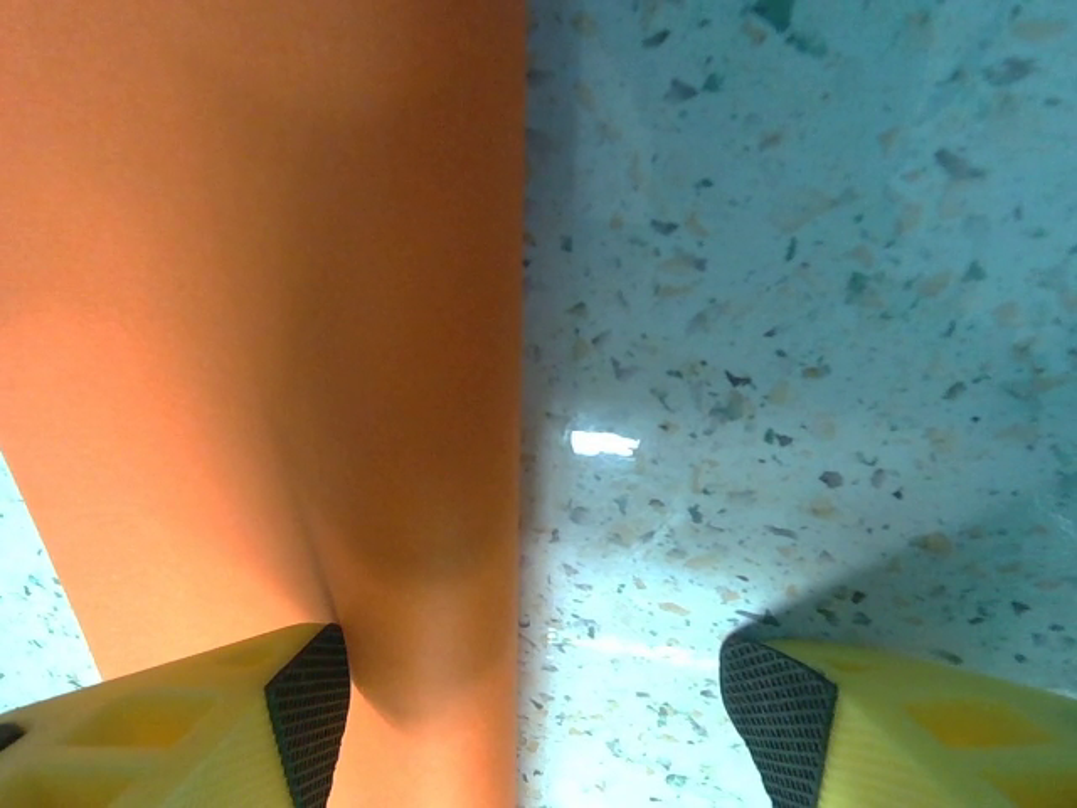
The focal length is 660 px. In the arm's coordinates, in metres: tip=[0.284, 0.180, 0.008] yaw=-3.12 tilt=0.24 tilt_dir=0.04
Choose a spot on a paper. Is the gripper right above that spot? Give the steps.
Paper: at (254, 303)
Where the gripper would land: (556, 637)
Offset right in the image ≈ -0.035 m
Offset up in the image ≈ 0.050 m
Image right, in the arm's axes = (cos(yaw), sin(yaw)) = (cos(-3.12), sin(-3.12)) = (-1.000, -0.022)
Image up, in the arm's axes = (-sin(yaw), cos(yaw)) = (0.022, -1.000)
Move = offset right · image right + offset up · image up = -0.035 · (-1.000, -0.022) + 0.050 · (0.022, -1.000) = (0.036, -0.049) m
Target = tip + move = (0.284, 0.180) + (0.036, -0.049) = (0.320, 0.131) m
Distance to move = √(0.036² + (-0.049)²) = 0.061 m
Lined up (within 0.02 m)? 0.061 ≥ 0.02, so no
